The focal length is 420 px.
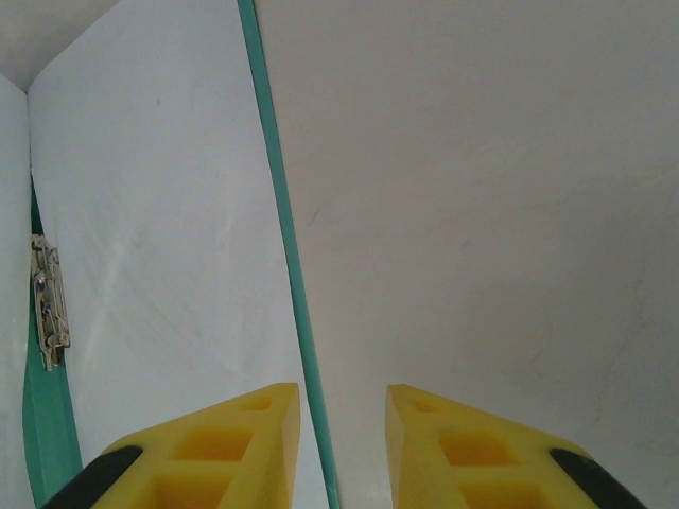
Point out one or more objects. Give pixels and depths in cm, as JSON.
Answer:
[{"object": "files", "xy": [160, 266], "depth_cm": 22.6}]

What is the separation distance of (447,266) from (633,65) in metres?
0.077

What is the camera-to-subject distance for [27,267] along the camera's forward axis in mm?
303

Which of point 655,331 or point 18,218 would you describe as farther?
point 18,218

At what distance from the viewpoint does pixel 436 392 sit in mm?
147

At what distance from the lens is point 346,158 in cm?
16.2

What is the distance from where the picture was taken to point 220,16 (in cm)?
19.5

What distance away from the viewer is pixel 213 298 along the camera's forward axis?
0.205 m

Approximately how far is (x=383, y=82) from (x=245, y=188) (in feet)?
0.254

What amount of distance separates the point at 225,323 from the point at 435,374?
0.343 feet

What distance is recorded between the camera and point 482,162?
136 millimetres

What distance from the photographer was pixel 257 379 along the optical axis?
19.2 centimetres

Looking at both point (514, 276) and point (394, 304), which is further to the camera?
point (394, 304)

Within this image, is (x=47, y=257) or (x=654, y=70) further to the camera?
(x=47, y=257)

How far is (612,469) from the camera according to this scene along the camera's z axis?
0.120m

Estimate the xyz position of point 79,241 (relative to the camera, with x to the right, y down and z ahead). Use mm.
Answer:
(-170, -9, 271)

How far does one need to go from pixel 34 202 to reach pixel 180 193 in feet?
0.558

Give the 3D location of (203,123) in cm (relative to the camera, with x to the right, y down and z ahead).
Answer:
(-6.6, -6.4, 20.4)
